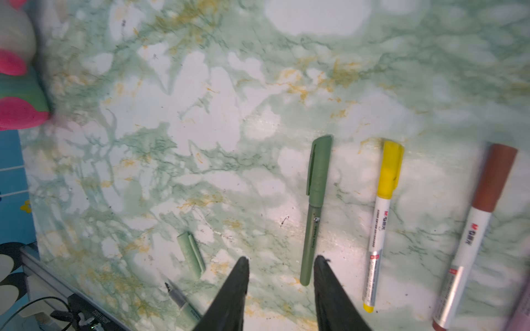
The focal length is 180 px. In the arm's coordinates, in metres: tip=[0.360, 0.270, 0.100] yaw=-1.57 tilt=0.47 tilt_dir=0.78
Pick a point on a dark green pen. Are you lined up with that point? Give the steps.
Dark green pen: pixel (314, 211)
Where the gripper would land: (307, 209)
Offset right in the image ≈ 0.006 m
Offset up in the image ≈ -0.001 m
Image right, in the arm's axes = (cos(yaw), sin(yaw)) = (cos(-1.57), sin(-1.57)) = (0.001, -1.000)
Image up, in the arm's axes = (-sin(yaw), cos(yaw)) = (1.000, 0.001)
Move = offset right · image right + offset up · image up = 0.006 · (0.001, -1.000) + (-0.001) · (1.000, 0.001) = (-0.001, -0.006) m
Goal = tip + move = (0.360, 0.270) + (-0.001, -0.006) = (0.359, 0.264) m
Distance to move = √((-0.001)² + (-0.006)²) = 0.006 m
Lined up (within 0.02 m)? 0.006 < 0.02, so yes
